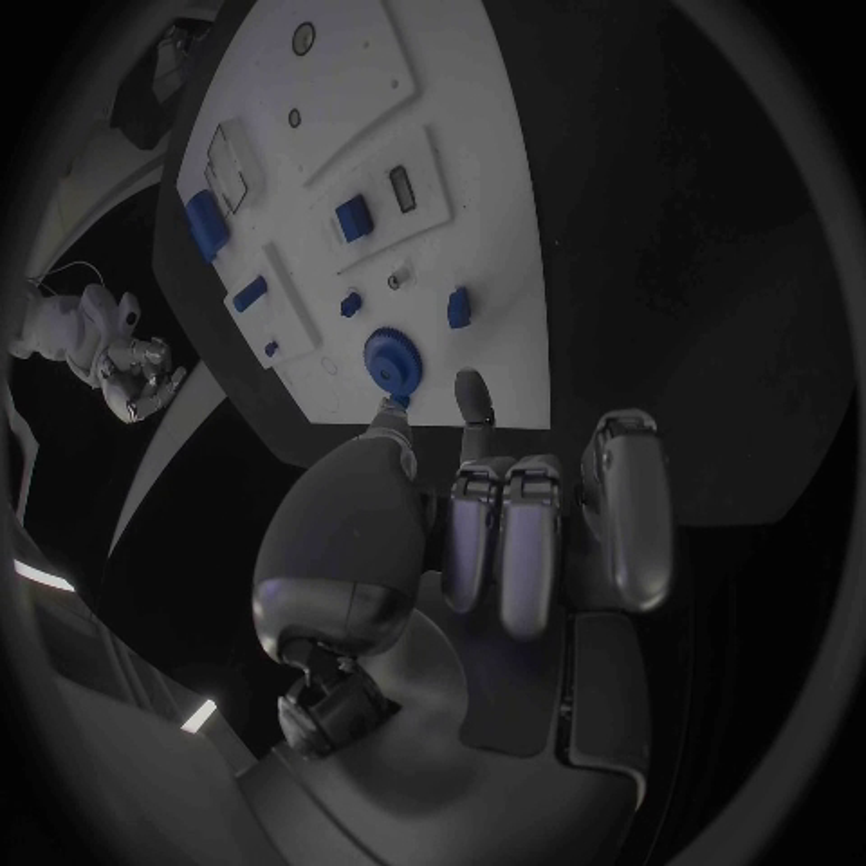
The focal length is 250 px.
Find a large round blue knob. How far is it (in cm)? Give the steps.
Pixel: (392, 359)
Endpoints: (369, 337), (418, 385)
Apparent size = √((418 - 369)² + (385 - 337)²) = 69 px
True size ≈ 5.9 cm
Distance from the camera = focal length × true size / apparent size = 250 × 5.9 / 69 = 21.4 cm
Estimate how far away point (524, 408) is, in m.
0.217
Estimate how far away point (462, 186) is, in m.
0.121
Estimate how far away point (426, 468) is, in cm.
35.9
